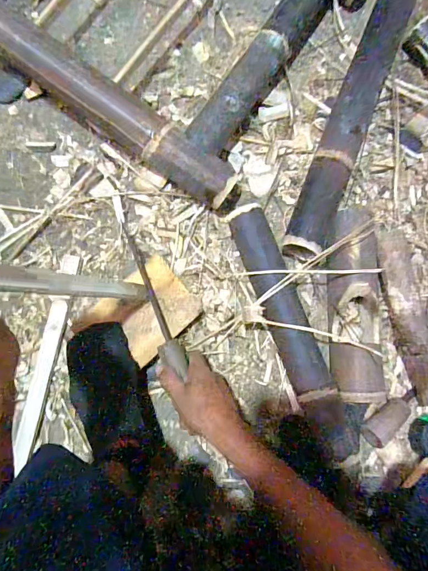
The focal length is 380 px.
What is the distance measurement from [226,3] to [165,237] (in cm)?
43.0

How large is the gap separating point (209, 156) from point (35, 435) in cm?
48.3

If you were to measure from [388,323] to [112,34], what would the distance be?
0.67 m

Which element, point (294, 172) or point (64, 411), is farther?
point (294, 172)

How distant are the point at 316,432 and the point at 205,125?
0.49 m

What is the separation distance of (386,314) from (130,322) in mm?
424

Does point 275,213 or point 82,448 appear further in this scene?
point 275,213

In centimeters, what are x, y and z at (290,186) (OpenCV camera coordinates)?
(13.0, -16.8, 65.6)

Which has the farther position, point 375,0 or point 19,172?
point 375,0

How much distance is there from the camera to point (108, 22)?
649 mm

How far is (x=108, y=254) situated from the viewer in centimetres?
60.3

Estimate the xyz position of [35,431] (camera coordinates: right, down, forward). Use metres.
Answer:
(-0.260, 0.214, 0.550)

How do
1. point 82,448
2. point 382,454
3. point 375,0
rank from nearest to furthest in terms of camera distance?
point 82,448
point 382,454
point 375,0

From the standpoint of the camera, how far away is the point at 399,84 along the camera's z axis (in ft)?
2.29

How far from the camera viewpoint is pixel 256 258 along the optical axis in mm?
615

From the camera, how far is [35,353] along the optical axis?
56.7cm

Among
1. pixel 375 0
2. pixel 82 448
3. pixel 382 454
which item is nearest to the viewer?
pixel 82 448

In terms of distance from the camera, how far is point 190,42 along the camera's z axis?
66.4 centimetres

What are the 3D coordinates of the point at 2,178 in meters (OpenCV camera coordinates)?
(-0.327, -0.164, 0.592)

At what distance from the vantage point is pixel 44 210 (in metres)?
0.60

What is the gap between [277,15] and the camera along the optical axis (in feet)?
2.04

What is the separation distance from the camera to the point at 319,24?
69.6cm

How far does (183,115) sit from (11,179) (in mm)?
294
